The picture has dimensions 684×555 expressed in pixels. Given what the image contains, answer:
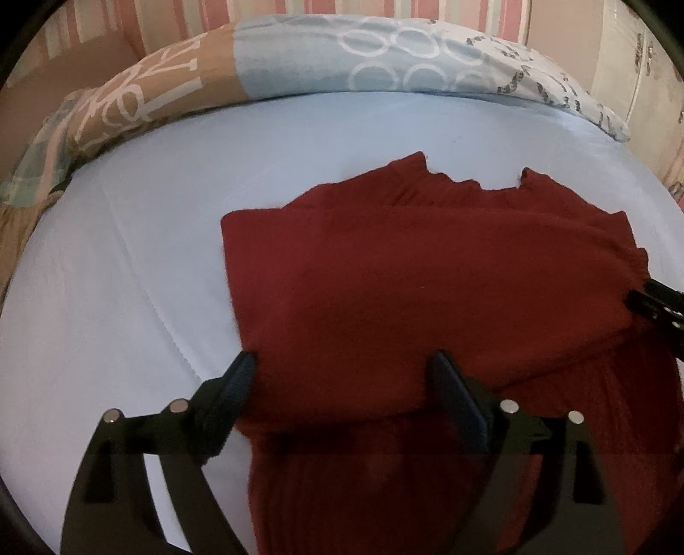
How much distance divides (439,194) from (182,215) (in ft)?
0.76

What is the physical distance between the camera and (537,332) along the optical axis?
0.11 m

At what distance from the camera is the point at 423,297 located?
0.12 meters

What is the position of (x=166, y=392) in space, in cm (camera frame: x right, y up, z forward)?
(-10.8, -6.9, 12.4)

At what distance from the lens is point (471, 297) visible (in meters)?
0.12

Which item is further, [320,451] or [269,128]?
[269,128]

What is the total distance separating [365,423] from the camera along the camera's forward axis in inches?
4.27

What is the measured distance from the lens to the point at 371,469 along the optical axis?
9.3 centimetres

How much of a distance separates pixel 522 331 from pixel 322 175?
204mm

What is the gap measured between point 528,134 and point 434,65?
0.21 m

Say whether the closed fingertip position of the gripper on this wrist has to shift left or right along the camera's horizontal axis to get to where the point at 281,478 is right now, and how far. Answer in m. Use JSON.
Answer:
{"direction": "left", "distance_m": 0.027}

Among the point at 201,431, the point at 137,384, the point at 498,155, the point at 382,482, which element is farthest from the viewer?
the point at 498,155

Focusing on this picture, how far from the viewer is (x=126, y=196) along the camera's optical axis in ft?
0.84

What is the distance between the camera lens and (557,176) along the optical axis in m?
0.24

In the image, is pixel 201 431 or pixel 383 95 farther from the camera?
pixel 383 95

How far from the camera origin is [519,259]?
0.14 m

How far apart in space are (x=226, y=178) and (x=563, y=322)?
0.31 metres

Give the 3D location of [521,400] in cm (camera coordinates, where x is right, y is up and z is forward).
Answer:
(9.7, -6.5, 10.7)

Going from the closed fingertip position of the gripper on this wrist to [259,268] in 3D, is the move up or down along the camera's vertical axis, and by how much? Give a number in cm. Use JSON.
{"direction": "up", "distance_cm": 4.2}

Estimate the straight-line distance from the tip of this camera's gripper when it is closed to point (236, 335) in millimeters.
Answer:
65

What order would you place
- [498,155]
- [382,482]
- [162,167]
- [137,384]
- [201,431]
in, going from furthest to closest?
[162,167], [498,155], [137,384], [382,482], [201,431]

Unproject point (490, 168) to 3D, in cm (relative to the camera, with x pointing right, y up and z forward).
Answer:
(16.3, 12.3, 23.7)

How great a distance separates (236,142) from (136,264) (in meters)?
0.20

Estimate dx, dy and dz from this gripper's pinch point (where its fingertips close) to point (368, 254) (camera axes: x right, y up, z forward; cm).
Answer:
(1.4, 4.9, 0.6)

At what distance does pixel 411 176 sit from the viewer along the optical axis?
200 mm

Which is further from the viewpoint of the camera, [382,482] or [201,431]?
[382,482]

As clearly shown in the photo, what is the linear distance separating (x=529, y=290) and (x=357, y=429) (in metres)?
0.12
